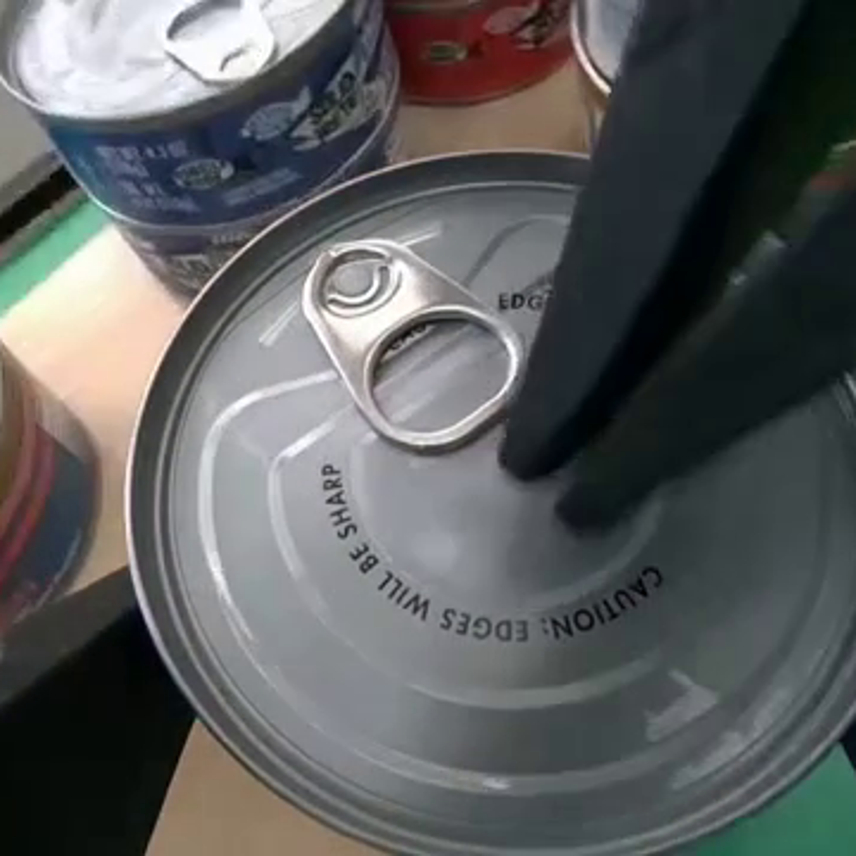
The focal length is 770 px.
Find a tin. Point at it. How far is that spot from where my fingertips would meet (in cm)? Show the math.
Where the fingertips would meet: at (508, 569), depth ≈ 11.0 cm
Tin: at (502, 685), depth ≈ 7.0 cm
Forward = object depth - fingertip depth = 7.0 - 11.0 = -4.0 cm
Right of the fingertips ≈ -0.4 cm
Down from the fingertips ≈ 0.4 cm
Straight-line distance = √(forward² + right² + down²) = √((-4.0)² + (-0.4)² + 0.4²) = 4.0 cm
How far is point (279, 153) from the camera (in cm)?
16.6
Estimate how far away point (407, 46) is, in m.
0.212
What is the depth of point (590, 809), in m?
0.068
